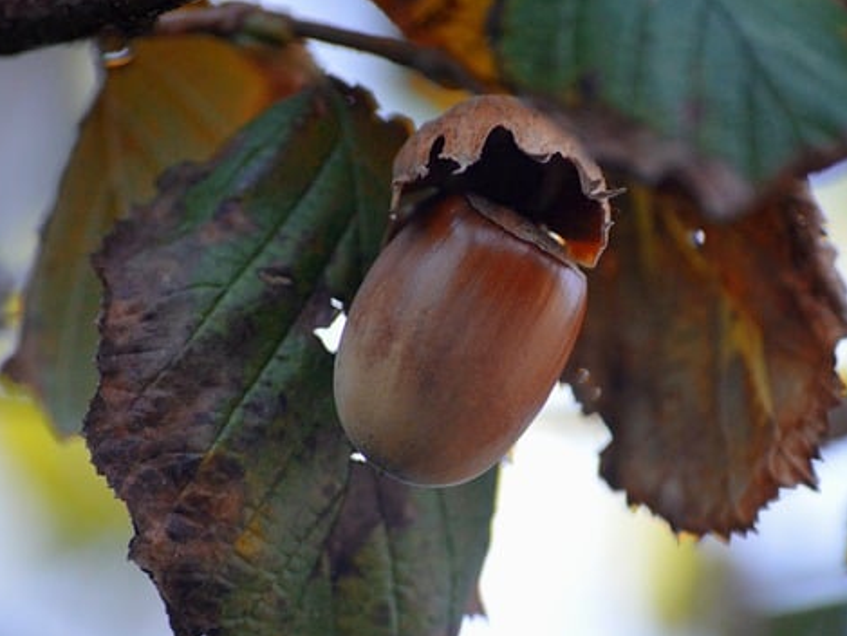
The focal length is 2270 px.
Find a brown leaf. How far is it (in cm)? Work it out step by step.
Location: (712, 355)
Edges: (694, 532), (730, 224)
Apparent span = √((730 - 694)² + (532 - 224)²) = 310 px
Actual span ≈ 2.3 cm
Distance = focal length × actual span / apparent span = 2270 × 2.3 / 310 = 16.8 cm
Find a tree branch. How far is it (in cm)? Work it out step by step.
Location: (318, 31)
Edges: (159, 17), (481, 85)
Apparent span = √((481 - 159)² + (85 - 17)²) = 329 px
Actual span ≈ 2.4 cm
Distance = focal length × actual span / apparent span = 2270 × 2.4 / 329 = 16.6 cm
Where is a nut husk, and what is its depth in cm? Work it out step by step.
Location: (510, 170)
Edges: (412, 136), (609, 210)
Apparent span = √((609 - 412)² + (210 - 136)²) = 210 px
Actual span ≈ 1.4 cm
Distance = focal length × actual span / apparent span = 2270 × 1.4 / 210 = 15.1 cm
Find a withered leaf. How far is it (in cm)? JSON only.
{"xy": [269, 423], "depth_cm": 15.5}
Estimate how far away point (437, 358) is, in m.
0.15
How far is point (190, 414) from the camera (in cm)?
15.3
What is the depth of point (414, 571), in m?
0.16
